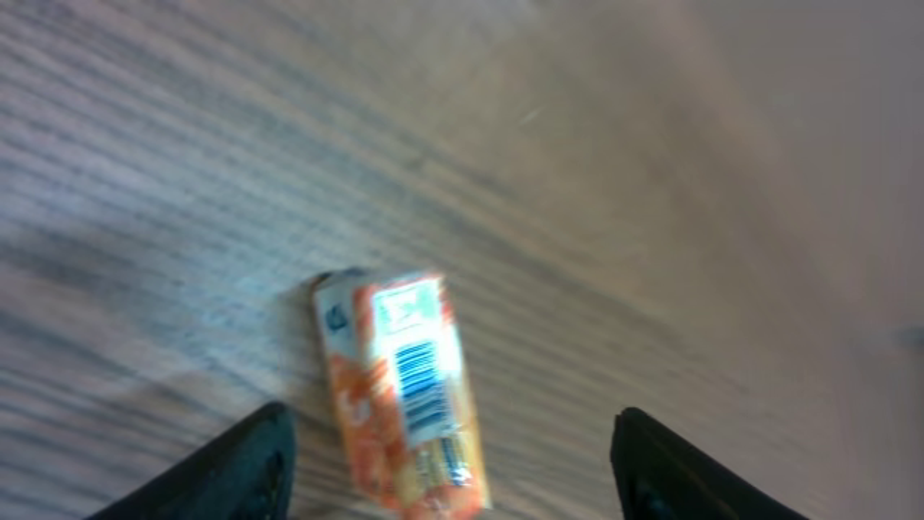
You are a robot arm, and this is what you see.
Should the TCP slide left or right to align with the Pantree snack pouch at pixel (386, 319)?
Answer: left
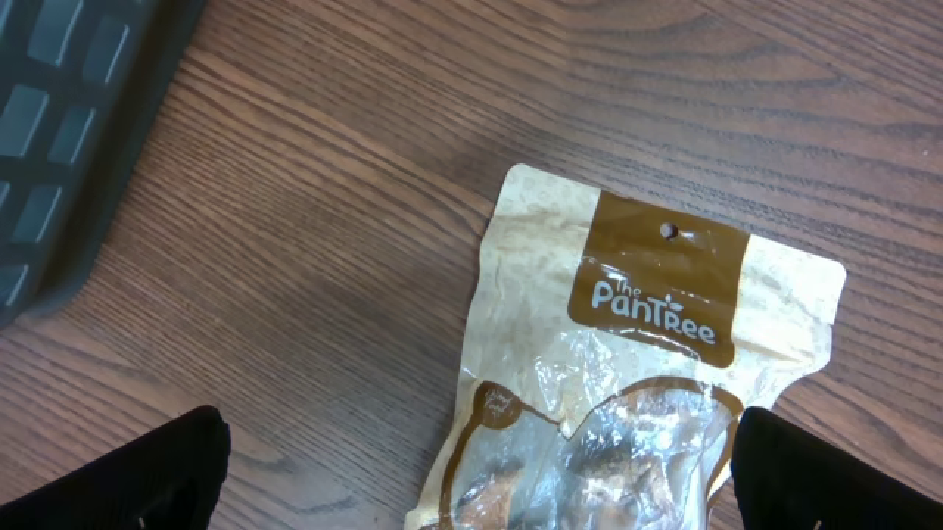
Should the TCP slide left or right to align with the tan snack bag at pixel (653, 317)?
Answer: right
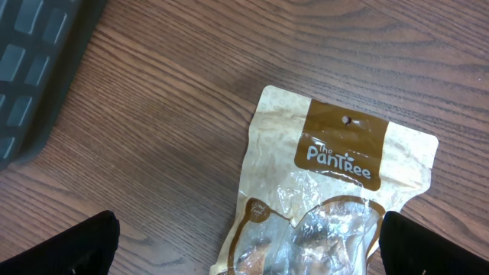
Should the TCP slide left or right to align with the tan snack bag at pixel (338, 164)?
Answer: right
